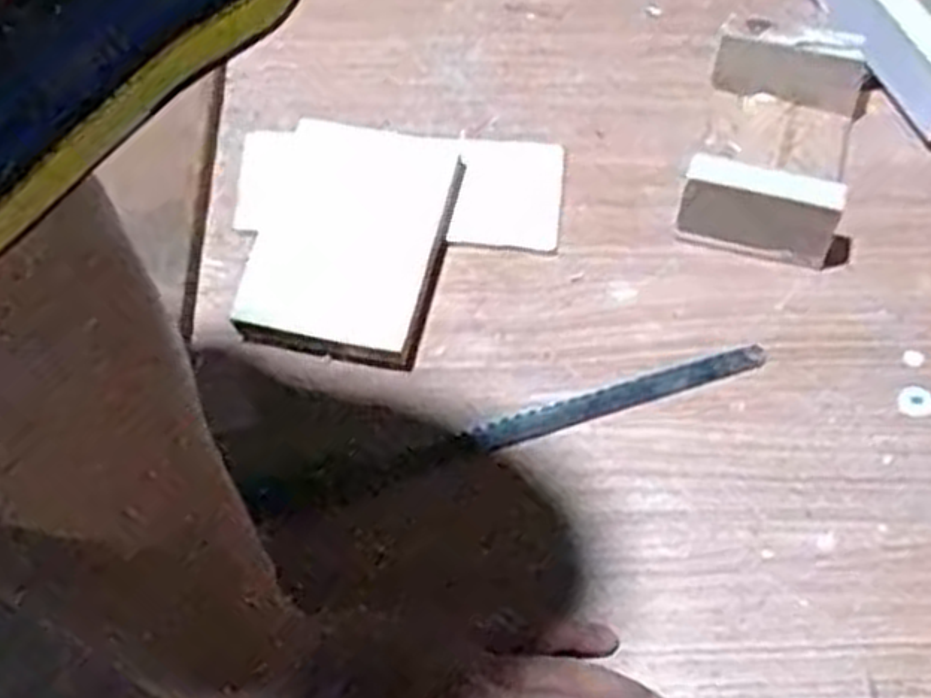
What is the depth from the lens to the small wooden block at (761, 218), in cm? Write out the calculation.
Edge pixels: (680, 193), (838, 228)
Real span across the line of sight ≈ 8.2 cm
Apparent span = sqrt((838 - 680)^2 + (228 - 193)^2) = 162 px
Focal length ≈ 1160 px
Depth = focal length * real span / apparent span = 1160 * 8.2 / 162 = 58.7 cm
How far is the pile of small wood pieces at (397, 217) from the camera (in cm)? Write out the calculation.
Edge pixels: (239, 228), (560, 228)
Real span across the line of sight ≈ 16.7 cm
Apparent span = 560 - 239 = 321 px
Depth = focal length * real span / apparent span = 1160 * 16.7 / 321 = 60.3 cm
